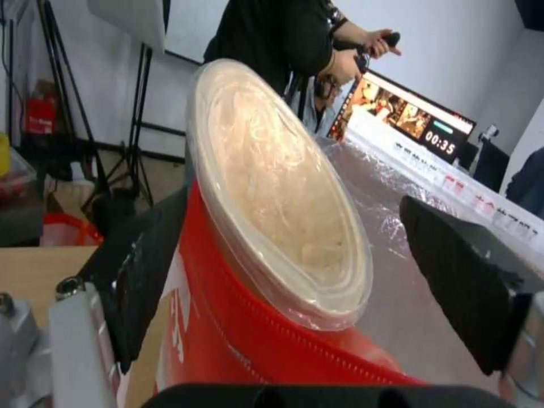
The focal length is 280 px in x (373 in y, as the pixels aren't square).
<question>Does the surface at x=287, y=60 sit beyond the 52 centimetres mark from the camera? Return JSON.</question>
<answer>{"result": true}</answer>
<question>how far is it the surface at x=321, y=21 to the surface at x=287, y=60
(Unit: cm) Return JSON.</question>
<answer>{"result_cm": 14.9}</answer>
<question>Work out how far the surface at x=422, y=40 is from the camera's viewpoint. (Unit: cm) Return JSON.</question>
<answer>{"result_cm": 321.6}</answer>
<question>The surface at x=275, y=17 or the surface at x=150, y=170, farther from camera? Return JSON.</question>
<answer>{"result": "surface at x=150, y=170"}</answer>
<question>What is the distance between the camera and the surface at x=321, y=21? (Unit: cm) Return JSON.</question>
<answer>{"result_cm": 83.7}</answer>
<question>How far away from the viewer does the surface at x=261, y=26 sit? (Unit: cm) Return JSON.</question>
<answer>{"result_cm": 87.9}</answer>
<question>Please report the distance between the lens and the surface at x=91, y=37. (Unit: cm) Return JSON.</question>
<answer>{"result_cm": 215.4}</answer>
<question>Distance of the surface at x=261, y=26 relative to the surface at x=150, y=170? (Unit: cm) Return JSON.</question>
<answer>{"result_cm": 187.0}</answer>
